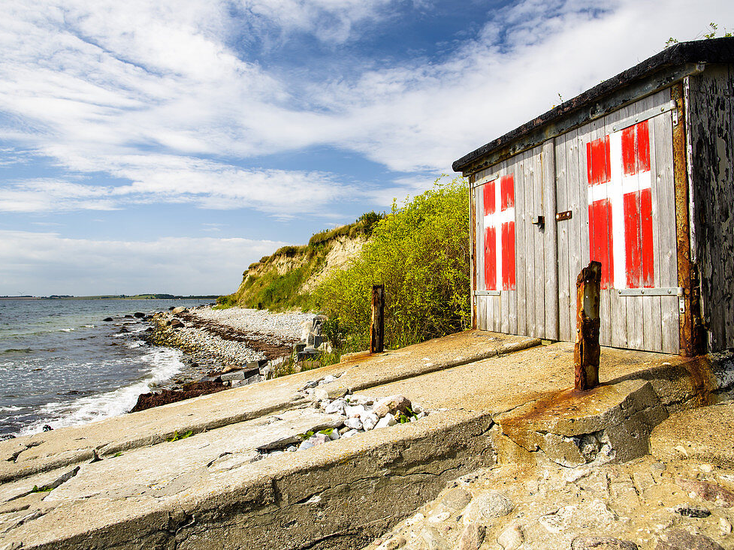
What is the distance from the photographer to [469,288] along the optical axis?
8.40 m

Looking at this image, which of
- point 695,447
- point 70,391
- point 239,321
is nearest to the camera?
point 695,447

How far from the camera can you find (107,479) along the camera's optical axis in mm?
3497

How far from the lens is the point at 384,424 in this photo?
13.0ft

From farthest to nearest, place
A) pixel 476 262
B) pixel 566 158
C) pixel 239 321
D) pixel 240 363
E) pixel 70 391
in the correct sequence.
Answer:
pixel 239 321
pixel 240 363
pixel 70 391
pixel 476 262
pixel 566 158

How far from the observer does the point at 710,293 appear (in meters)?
4.16

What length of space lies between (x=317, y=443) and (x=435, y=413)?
3.30 ft

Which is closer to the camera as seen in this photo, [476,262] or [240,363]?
[476,262]

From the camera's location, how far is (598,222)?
17.1 ft

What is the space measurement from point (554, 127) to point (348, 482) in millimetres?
5001

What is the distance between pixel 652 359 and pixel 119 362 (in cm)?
1620

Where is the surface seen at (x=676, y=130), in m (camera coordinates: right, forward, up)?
(2.86, 4.26, 1.33)

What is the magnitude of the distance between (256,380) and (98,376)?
19.2ft

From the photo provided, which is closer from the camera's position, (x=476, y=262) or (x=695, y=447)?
(x=695, y=447)

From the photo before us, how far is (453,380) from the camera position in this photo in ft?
16.5

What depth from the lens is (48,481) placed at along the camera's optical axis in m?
3.73

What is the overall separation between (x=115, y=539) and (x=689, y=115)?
5.49 metres

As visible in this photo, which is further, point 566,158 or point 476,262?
point 476,262

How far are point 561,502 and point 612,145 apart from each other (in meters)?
3.80

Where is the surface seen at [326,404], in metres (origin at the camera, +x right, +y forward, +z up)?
(-0.43, 4.86, -1.37)

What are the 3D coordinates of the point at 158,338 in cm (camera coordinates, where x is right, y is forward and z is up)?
(-1073, 2365, -328)

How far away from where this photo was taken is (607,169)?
509 centimetres

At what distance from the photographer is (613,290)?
499 cm
